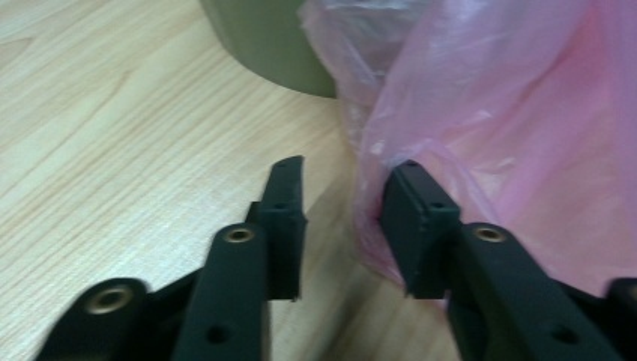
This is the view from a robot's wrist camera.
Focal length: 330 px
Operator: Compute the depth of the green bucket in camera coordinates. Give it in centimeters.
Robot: Approximately 12.4 centimeters.
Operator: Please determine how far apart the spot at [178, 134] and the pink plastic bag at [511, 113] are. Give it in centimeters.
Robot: Approximately 12.4 centimeters.
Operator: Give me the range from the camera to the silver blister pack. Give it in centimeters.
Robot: Silver blister pack not found.
